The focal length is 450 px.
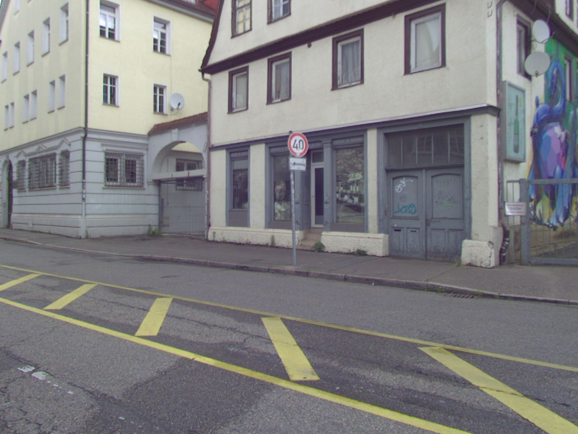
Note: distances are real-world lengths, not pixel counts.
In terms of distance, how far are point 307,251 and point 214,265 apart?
134 inches

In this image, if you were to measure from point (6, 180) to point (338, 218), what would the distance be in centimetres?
2146

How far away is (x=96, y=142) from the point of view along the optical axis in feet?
60.7

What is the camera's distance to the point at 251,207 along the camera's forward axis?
52.2ft

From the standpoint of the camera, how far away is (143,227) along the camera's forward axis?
66.2 ft

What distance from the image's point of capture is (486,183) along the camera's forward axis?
439 inches

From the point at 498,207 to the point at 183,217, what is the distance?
574 inches

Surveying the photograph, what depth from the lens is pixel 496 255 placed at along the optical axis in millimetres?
11021

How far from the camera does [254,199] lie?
1584 cm

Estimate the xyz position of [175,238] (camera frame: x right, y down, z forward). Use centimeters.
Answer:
(-479, 91, 1876)

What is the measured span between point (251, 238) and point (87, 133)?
28.2ft

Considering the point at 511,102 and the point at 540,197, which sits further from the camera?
the point at 540,197

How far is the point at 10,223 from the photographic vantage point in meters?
24.9

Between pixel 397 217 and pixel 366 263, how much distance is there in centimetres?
197

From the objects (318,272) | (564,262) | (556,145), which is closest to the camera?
(318,272)

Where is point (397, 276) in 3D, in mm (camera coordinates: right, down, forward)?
(2227, 1198, 9846)

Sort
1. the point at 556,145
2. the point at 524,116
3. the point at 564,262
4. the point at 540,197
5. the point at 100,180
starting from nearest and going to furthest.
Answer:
the point at 564,262 → the point at 524,116 → the point at 540,197 → the point at 556,145 → the point at 100,180

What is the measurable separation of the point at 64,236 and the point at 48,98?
652cm

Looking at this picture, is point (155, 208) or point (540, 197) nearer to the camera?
point (540, 197)

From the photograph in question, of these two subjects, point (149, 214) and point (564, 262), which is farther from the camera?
point (149, 214)

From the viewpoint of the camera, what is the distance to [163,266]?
37.0 ft

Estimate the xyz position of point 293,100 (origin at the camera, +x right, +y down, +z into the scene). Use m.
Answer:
(0.13, -3.68, 14.67)

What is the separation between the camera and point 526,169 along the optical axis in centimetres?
1288
